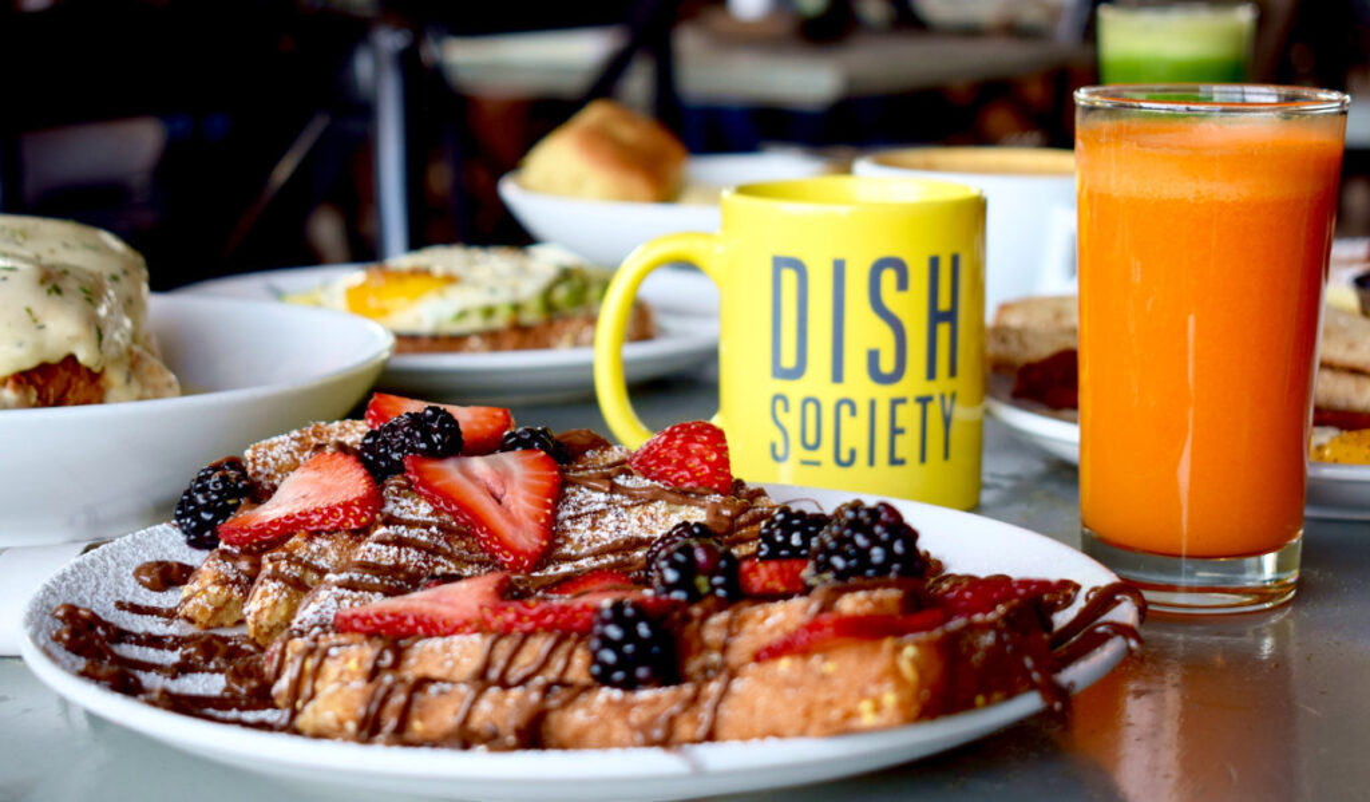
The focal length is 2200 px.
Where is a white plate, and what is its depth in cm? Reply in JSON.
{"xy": [525, 367], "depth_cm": 83.0}
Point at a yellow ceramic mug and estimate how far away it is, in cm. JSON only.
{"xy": [836, 335], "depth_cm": 67.3}
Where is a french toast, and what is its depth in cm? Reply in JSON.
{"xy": [562, 599], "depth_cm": 53.4}
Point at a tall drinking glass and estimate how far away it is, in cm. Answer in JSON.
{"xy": [1199, 332], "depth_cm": 59.7}
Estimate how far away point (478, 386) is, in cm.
85.1
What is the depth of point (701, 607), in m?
0.525
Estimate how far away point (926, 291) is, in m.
0.674
